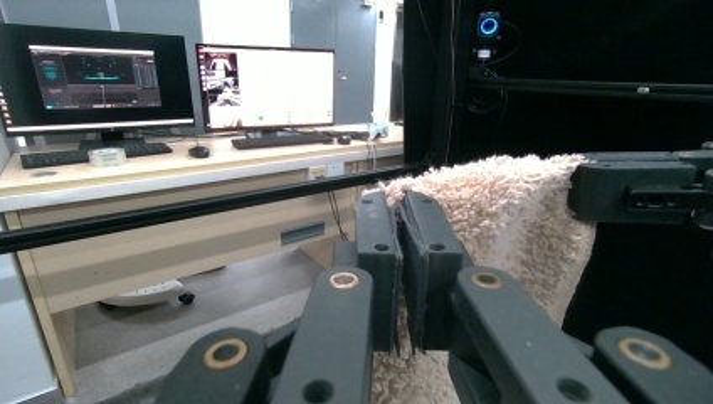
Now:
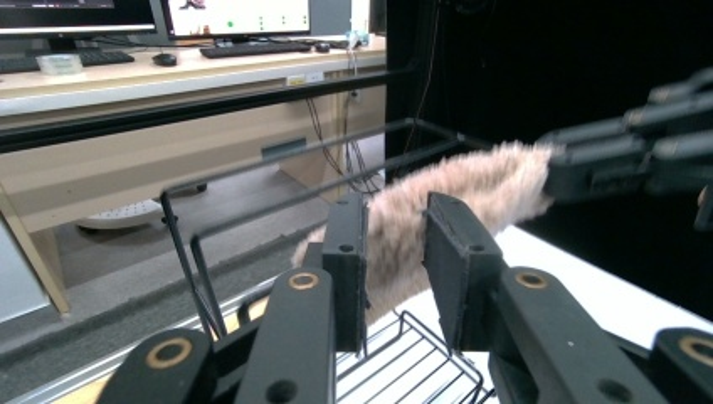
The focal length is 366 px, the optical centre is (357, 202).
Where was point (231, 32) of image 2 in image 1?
[261, 125]
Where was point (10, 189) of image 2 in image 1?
[42, 271]
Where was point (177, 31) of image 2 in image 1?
[213, 124]
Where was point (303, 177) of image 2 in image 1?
[321, 257]
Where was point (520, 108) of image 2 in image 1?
hidden
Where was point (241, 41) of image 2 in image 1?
[269, 131]
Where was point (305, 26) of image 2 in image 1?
[329, 119]
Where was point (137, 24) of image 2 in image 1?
[178, 118]
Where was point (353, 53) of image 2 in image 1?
[373, 144]
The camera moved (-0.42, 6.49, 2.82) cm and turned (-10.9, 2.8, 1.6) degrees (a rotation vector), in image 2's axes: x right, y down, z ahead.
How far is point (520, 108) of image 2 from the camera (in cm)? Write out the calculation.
Same point in image 1: hidden, so can't triangulate
Depth by eye ≈ 130.1 cm
